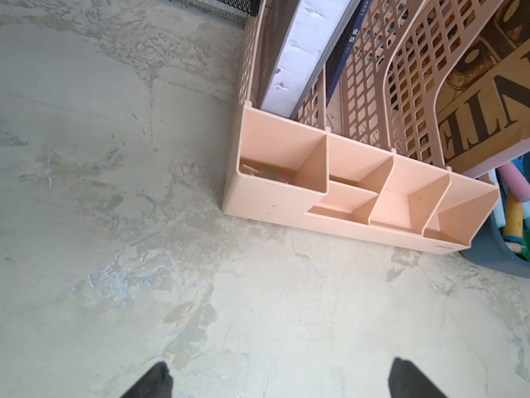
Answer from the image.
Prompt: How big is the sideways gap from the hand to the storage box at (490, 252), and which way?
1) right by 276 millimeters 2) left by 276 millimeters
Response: 1

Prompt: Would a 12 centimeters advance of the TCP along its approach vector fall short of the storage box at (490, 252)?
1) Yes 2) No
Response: 1

